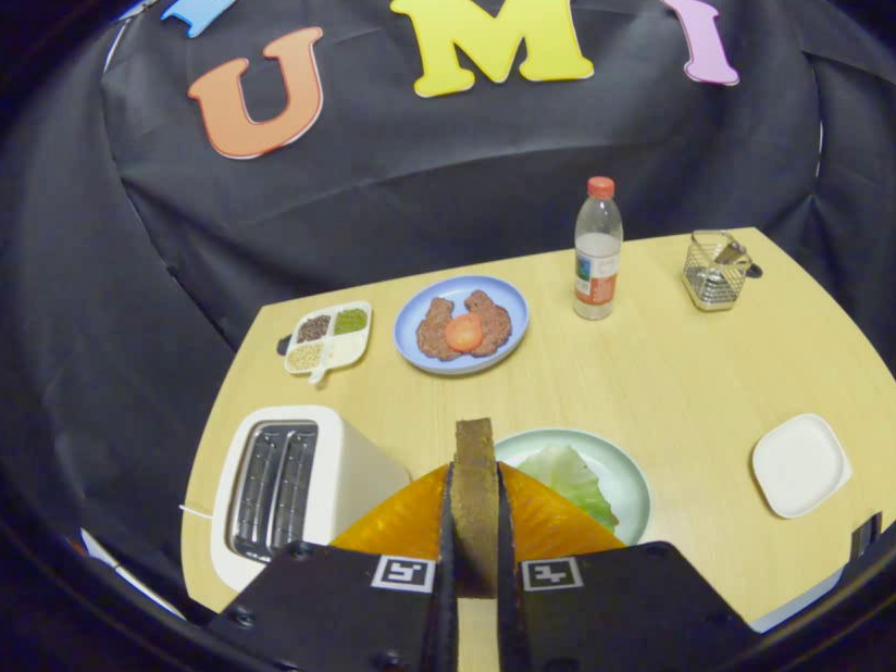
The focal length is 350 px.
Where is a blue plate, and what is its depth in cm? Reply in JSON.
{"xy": [465, 284], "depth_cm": 60.0}
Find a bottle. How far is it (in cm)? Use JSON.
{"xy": [600, 222], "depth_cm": 39.9}
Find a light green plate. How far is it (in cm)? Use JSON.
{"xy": [610, 463], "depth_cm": 31.8}
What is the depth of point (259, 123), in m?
0.497
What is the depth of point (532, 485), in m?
0.117
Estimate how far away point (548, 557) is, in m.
0.070
